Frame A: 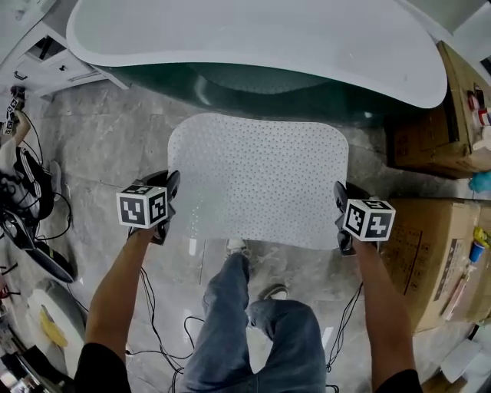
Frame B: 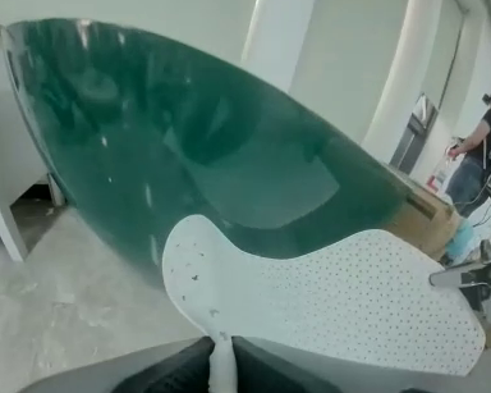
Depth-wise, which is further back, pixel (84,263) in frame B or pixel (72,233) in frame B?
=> pixel (72,233) in frame B
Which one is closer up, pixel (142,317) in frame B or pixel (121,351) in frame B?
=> pixel (121,351) in frame B
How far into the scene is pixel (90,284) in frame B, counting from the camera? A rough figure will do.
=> 0.45 m
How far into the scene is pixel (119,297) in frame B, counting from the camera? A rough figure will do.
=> 0.45 m
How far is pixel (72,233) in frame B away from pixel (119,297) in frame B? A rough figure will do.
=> 0.41 m
